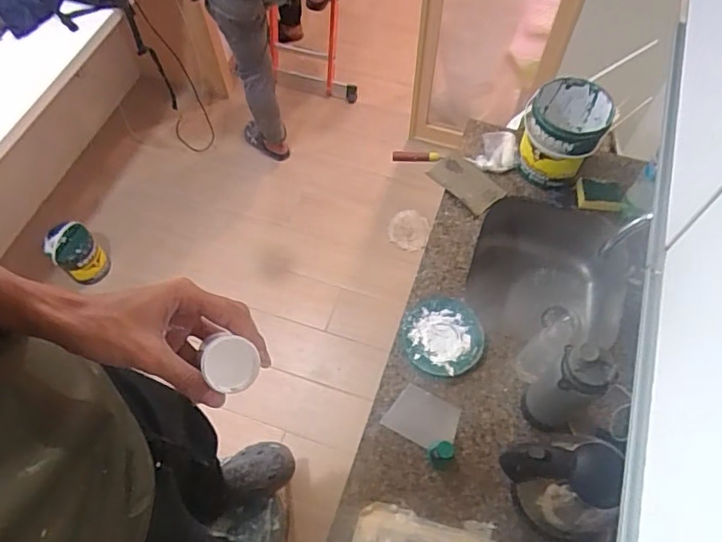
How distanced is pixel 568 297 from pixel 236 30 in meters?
1.479

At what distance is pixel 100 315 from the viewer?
0.368 meters

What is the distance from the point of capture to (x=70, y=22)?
72.06 inches

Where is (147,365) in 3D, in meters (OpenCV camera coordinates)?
(-0.146, 0.064, 0.367)

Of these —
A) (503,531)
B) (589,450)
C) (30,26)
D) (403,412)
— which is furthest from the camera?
(30,26)

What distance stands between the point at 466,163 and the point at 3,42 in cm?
159.7

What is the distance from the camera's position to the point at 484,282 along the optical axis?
4.984 ft

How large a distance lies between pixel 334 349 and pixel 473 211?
1007 mm

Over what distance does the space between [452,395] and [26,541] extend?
33.34 inches

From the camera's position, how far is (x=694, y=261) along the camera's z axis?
0.809 metres

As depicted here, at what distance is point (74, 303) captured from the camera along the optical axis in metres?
0.372

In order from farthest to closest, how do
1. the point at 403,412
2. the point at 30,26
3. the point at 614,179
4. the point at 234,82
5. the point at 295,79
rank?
the point at 295,79 > the point at 234,82 > the point at 30,26 > the point at 614,179 > the point at 403,412

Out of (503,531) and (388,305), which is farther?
(388,305)

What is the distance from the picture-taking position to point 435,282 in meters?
1.203

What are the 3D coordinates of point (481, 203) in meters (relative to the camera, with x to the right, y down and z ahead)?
(0.281, -0.158, 1.251)

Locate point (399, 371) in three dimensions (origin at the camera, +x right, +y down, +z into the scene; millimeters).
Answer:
(80, 206, 1101)

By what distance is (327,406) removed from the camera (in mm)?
1963

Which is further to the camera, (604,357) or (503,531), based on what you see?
(503,531)

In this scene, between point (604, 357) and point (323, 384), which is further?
point (323, 384)

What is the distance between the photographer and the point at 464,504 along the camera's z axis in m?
0.977

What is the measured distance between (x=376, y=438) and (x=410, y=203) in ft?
4.999

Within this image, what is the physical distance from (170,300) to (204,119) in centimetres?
233.6

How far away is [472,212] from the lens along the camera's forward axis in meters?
1.258
